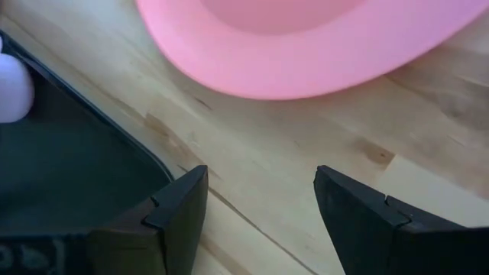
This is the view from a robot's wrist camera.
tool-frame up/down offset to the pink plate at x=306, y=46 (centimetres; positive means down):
-5.4
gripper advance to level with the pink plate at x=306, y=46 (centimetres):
5.6
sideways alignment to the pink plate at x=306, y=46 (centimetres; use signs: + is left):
-2.6
